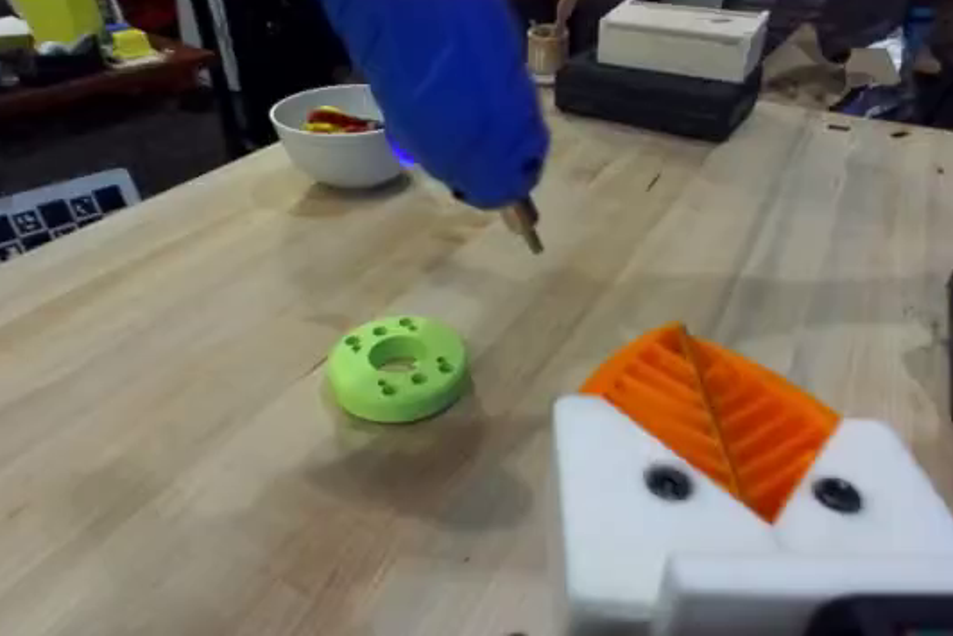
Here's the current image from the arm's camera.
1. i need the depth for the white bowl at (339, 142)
The white bowl at (339, 142) sits about 23.1 inches away.
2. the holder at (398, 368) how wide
Looks like 3.4 inches.
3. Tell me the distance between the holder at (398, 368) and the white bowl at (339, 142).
Estimated: 10.2 inches.
